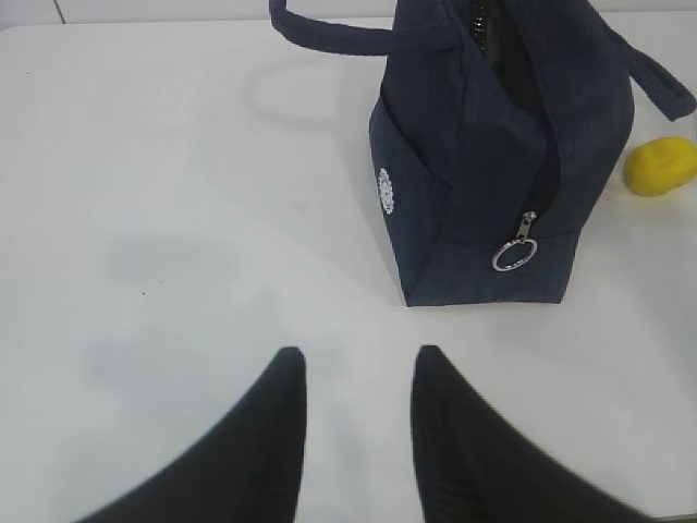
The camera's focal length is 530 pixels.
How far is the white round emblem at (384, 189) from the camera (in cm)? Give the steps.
Actual size ≈ 3.7 cm
Edge pixels: (381, 168), (389, 215)
Size in the image = √((389 − 381)² + (215 − 168)²) = 48 px
Distance from the camera = focal length × actual size ÷ size in the image = 530 × 3.7 ÷ 48 = 40.9 cm
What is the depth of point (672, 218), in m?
0.481
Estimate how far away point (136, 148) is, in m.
0.510
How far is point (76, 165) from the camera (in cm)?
49.6
